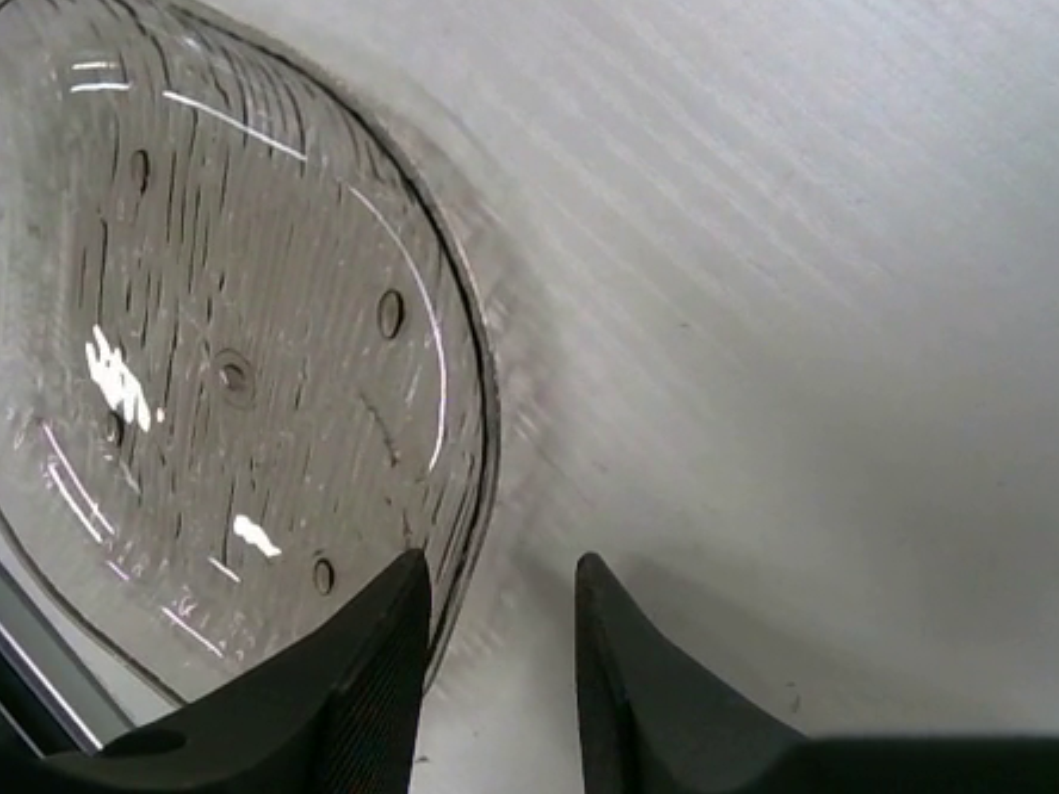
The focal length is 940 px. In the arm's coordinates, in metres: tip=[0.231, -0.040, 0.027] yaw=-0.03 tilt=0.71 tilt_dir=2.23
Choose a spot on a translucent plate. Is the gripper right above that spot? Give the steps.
Translucent plate: pixel (213, 354)
Spot straight below the gripper: (561, 526)
Gap right in the image ≈ -0.079 m
Gap up in the image ≈ 0.022 m
Image right, in the arm's axes = (cos(yaw), sin(yaw)) = (cos(-0.03), sin(-0.03)) = (1.000, -0.030)
Image up, in the arm's axes = (-sin(yaw), cos(yaw)) = (0.030, 1.000)
Move = gap right · image right + gap up · image up = -0.079 · (1.000, -0.030) + 0.022 · (0.030, 1.000) = (-0.078, 0.024) m
Target = tip + move = (0.231, -0.040) + (-0.078, 0.024) = (0.153, -0.016) m
Length of the move = √((-0.078)² + 0.024²) = 0.082 m
Lined up (within 0.02 m)? 0.082 ≥ 0.02, so no
